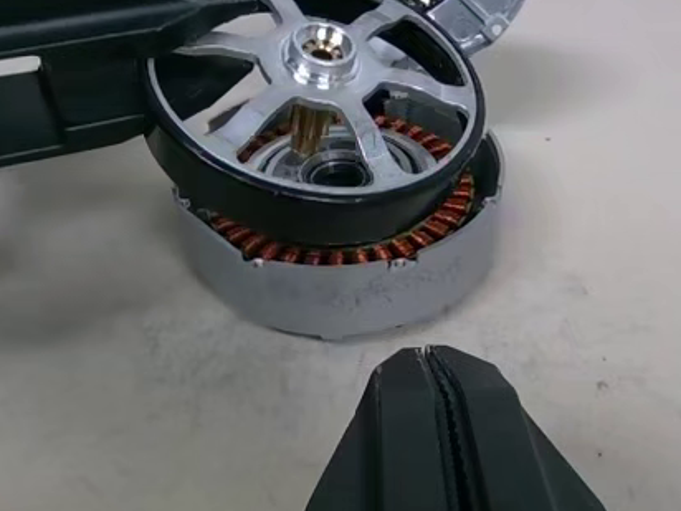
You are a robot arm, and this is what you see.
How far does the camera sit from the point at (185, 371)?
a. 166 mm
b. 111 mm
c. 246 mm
a
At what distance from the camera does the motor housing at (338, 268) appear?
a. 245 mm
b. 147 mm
b
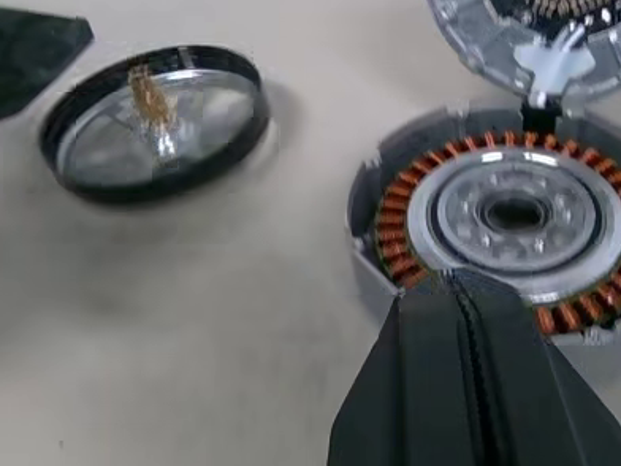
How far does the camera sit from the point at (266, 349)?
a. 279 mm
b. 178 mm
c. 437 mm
b
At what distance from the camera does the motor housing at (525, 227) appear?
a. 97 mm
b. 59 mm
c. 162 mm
c
